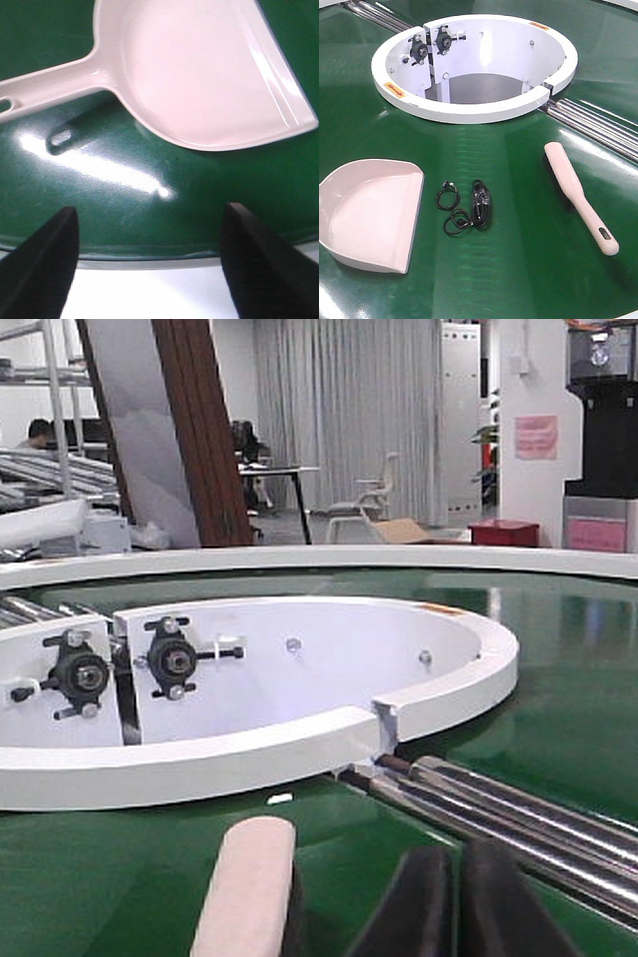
Tell me how to nudge the arm so it's aiming right at the broom seen at (232, 941). Measure in m.
Answer: 0.087 m left, 0.159 m down
From the tips of the fingers, how far forward along the approach axis is the broom seen at (232, 941) (m)?
Answer: 0.201 m
